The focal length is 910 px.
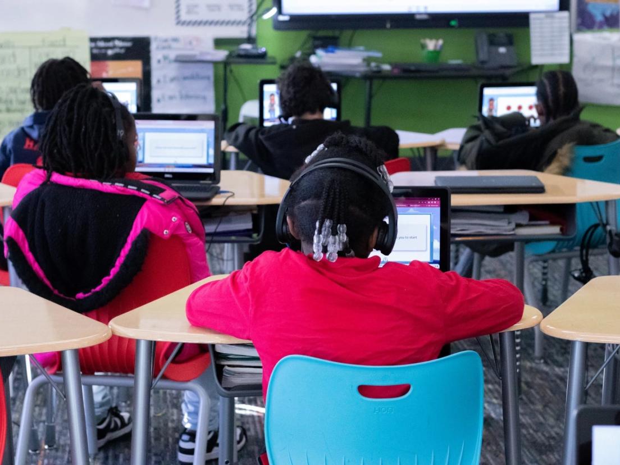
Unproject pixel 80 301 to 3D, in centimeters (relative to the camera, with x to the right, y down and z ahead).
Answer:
(-57, 17, 228)

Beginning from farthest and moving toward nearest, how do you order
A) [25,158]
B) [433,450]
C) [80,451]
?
[25,158]
[80,451]
[433,450]

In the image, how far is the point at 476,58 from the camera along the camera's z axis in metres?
6.62

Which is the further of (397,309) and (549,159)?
(549,159)

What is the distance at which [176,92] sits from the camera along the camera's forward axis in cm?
664

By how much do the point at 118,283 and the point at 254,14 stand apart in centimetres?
465

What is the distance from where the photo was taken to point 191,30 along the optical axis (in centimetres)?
654

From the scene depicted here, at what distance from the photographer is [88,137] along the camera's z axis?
7.63 feet

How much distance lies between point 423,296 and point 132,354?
0.95 metres

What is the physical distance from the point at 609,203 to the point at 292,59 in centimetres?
354

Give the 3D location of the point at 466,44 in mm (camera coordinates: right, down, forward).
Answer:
(1145, -1371, 6663)

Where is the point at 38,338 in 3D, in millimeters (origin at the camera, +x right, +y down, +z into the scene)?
(-518, 202, 1750)

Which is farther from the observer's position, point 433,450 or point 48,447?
point 48,447

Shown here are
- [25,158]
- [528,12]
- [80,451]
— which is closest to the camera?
[80,451]

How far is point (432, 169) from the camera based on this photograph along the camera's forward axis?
4870 millimetres

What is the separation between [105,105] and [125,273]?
0.46 m

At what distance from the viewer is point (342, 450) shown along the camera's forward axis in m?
1.48

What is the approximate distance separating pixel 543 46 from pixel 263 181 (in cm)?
357

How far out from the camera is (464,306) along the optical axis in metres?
1.64

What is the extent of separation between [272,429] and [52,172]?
1.08 meters

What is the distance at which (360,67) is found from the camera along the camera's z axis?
20.5ft

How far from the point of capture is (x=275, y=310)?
158 cm

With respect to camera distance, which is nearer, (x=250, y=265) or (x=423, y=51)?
(x=250, y=265)
